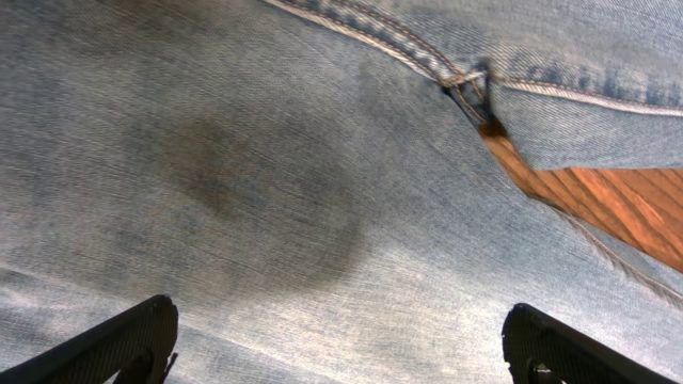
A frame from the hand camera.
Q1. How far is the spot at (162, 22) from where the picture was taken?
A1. 4.1 inches

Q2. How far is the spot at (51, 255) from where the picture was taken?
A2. 5.2 inches

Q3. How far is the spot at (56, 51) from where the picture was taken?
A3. 4.1 inches

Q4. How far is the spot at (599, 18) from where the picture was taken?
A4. 5.0 inches

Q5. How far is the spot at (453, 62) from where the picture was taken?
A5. 4.9 inches

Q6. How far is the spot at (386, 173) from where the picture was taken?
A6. 5.6 inches

